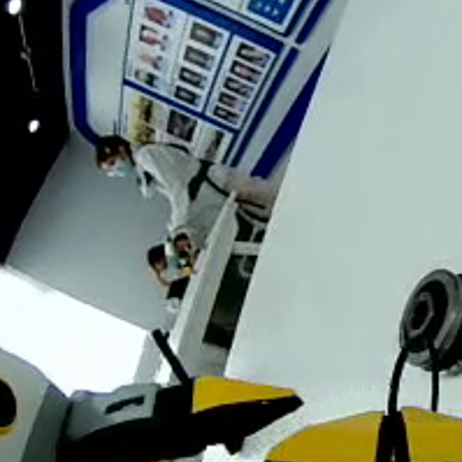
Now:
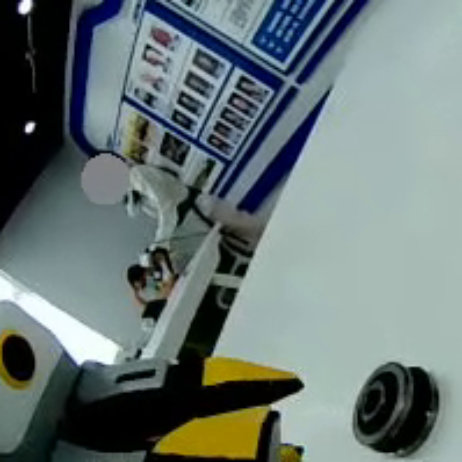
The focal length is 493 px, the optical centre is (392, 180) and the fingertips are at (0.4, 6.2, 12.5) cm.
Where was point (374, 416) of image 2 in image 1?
[424, 330]
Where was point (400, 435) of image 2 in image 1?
[454, 347]
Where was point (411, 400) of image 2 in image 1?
out of view
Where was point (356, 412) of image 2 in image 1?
[402, 331]
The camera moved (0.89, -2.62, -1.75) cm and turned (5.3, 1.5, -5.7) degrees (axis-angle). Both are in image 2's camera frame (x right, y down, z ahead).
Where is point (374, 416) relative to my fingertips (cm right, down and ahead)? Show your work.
Same point in image 1: (424, 330)
Lens distortion: too large to triangulate
Estimated depth ≈ 19.6 cm
Right of the camera ≈ -0.8 cm
Down from the camera ≈ 10.2 cm
From the fingertips = (right, down, depth) - fingertips = (-0.8, 10.2, 19.6) - (0.4, 6.2, 12.5) = (-1.2, 4.0, 7.1) cm
Between the fingers? no
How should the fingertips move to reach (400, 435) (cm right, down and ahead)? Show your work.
Same point in image 1: (454, 347)
Lens distortion: too large to triangulate
Estimated depth ≈ 18.8 cm
Right of the camera ≈ 0.3 cm
Down from the camera ≈ 10.7 cm
From the fingertips = (right, down, depth) - fingertips = (0.3, 10.7, 18.8) - (0.4, 6.2, 12.5) = (-0.1, 4.5, 6.3) cm
Between the fingers? no
